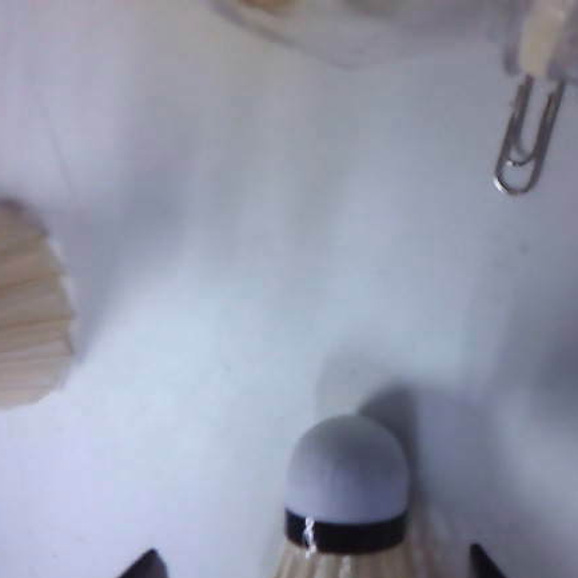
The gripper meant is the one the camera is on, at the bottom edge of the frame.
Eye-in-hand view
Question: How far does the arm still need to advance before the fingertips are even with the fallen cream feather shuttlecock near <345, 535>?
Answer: 2.0 cm ahead.

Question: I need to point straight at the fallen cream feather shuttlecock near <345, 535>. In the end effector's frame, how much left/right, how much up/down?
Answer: It's 0.2 cm right and 2.0 cm down in the gripper's frame.

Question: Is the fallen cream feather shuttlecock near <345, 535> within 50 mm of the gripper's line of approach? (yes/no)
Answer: yes

